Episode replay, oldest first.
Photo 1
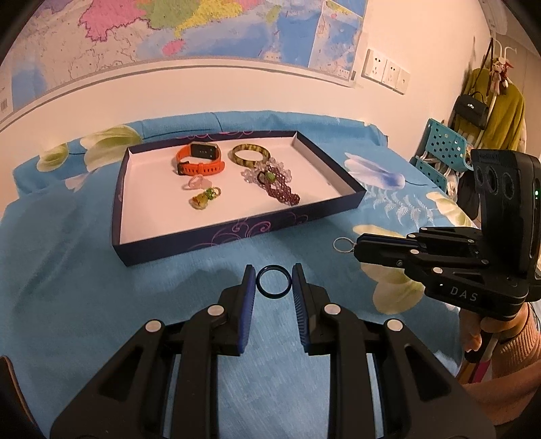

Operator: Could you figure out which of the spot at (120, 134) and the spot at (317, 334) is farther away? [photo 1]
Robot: spot at (120, 134)
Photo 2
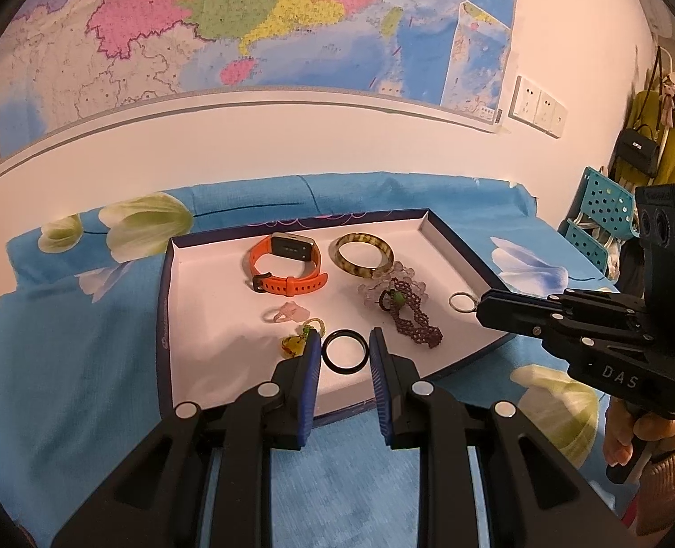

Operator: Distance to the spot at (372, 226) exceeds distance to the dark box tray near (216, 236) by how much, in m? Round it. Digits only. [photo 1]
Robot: 0.07
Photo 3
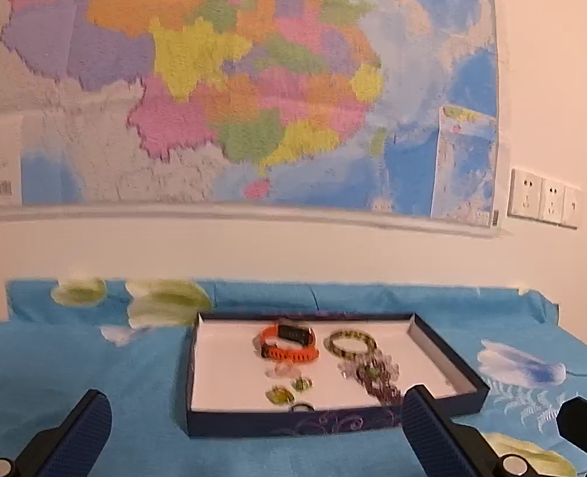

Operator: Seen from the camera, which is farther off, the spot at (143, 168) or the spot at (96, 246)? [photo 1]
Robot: spot at (143, 168)
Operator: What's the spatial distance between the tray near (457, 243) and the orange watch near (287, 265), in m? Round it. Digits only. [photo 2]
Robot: 0.19
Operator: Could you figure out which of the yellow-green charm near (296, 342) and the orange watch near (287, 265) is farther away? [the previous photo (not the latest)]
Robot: orange watch
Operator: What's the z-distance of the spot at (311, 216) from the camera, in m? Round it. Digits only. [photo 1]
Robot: 0.23
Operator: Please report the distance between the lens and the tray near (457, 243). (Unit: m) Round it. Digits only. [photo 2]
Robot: 0.29
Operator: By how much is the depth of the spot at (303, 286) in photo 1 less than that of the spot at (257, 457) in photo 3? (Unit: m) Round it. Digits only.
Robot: 0.15
